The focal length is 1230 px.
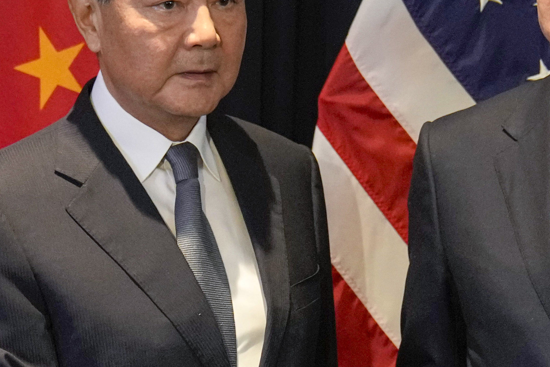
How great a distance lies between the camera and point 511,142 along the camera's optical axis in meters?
1.99

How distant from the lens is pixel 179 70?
1.96 meters

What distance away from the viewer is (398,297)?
2.65m

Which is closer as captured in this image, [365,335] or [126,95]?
[126,95]

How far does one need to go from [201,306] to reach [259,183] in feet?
0.99

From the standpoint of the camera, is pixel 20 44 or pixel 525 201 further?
pixel 20 44

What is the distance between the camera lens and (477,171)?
199 cm

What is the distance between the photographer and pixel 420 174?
2.08 metres

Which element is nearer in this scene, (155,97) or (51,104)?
(155,97)

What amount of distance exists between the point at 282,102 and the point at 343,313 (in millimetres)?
551

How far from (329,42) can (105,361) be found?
1.27 m

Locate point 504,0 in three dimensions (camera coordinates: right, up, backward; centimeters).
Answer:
(50, 40, -264)

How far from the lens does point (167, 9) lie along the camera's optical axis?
77.0 inches

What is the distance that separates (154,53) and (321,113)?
30.4 inches

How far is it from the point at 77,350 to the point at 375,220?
0.94m

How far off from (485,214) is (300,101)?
1.06 m

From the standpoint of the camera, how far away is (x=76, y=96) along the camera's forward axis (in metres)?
2.63

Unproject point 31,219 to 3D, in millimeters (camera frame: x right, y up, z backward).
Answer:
(-361, -55, -1879)

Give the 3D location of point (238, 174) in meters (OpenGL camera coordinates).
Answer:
(-0.06, 0.02, -2.10)

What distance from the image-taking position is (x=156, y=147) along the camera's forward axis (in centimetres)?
200

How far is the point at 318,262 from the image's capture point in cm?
213
